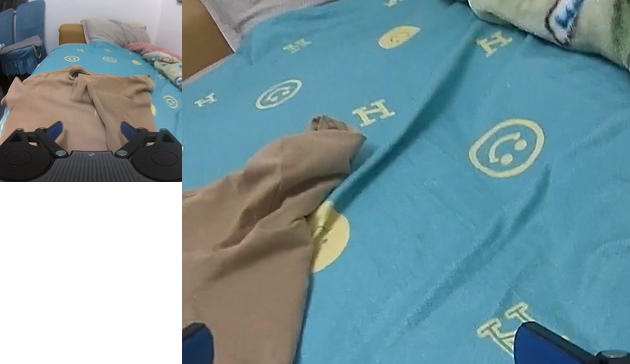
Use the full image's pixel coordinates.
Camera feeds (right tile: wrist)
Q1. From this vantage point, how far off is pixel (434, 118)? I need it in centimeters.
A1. 49 centimeters

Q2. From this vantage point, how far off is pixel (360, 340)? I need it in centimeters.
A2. 29 centimeters

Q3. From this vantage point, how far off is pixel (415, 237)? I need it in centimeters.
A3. 36 centimeters

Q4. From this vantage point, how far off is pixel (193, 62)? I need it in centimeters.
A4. 102 centimeters

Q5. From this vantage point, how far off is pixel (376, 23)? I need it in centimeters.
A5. 78 centimeters

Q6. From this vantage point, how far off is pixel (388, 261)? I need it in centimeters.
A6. 34 centimeters

